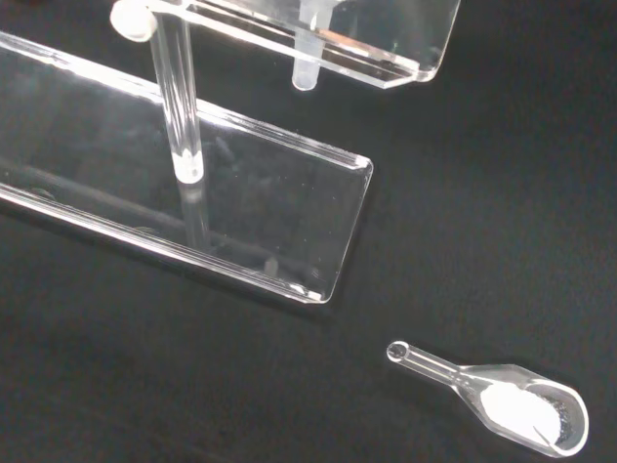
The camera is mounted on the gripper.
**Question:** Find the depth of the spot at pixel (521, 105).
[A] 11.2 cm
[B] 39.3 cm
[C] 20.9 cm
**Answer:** [B] 39.3 cm

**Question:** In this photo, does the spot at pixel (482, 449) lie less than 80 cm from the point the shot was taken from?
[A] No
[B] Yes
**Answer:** [B] Yes

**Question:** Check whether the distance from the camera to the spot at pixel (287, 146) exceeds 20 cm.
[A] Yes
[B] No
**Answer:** [A] Yes

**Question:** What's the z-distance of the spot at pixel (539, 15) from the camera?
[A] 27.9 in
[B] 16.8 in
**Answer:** [B] 16.8 in

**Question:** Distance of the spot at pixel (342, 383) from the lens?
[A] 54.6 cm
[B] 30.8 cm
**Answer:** [B] 30.8 cm

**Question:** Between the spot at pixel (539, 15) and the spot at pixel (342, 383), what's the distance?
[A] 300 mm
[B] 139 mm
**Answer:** [A] 300 mm

